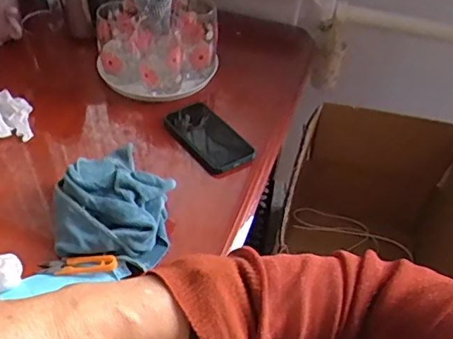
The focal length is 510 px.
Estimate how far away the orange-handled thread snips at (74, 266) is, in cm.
55.5
